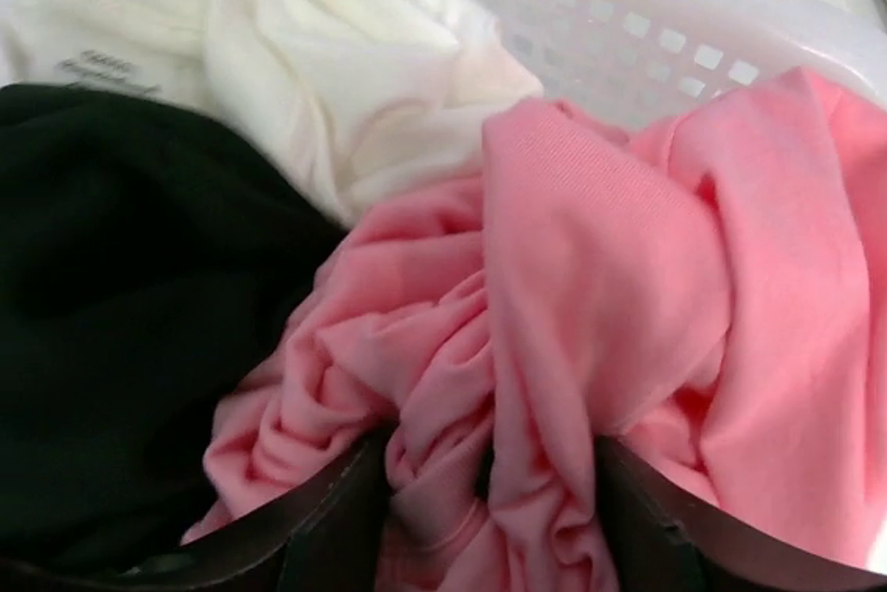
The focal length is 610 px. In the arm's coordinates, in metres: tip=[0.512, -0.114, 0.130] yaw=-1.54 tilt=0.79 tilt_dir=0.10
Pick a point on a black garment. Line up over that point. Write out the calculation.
Black garment: at (161, 252)
Where the gripper would land: (495, 451)
Gap right in the picture: about -0.072 m
Gap up in the picture: about 0.045 m
Picture right, in the arm's axes = (cos(yaw), sin(yaw)) = (cos(-1.54), sin(-1.54)) = (0.031, -1.000)
Picture up, in the arm's axes = (-sin(yaw), cos(yaw)) = (1.000, 0.031)
Move = gap right * picture right + gap up * picture up = -0.072 * (0.031, -1.000) + 0.045 * (1.000, 0.031) = (0.043, 0.073) m
New position = tip + move = (0.512, -0.114) + (0.043, 0.073) = (0.555, -0.041) m
Distance to move = sqrt(0.043^2 + 0.073^2) = 0.085 m
Lined up before moving (within 0.02 m)? 0.085 >= 0.02, so no
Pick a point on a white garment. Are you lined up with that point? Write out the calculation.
White garment: at (366, 91)
Where the gripper would land: (495, 451)
Gap right in the picture: about -0.031 m
Gap up in the picture: about 0.085 m
Picture right, in the arm's axes = (cos(yaw), sin(yaw)) = (cos(-1.54), sin(-1.54)) = (0.031, -1.000)
Picture up, in the arm's axes = (-sin(yaw), cos(yaw)) = (1.000, 0.031)
Move = gap right * picture right + gap up * picture up = -0.031 * (0.031, -1.000) + 0.085 * (1.000, 0.031) = (0.084, 0.034) m
New position = tip + move = (0.512, -0.114) + (0.084, 0.034) = (0.596, -0.080) m
Distance to move = sqrt(0.084^2 + 0.034^2) = 0.091 m
Lined up (within 0.02 m)? 0.091 >= 0.02, so no
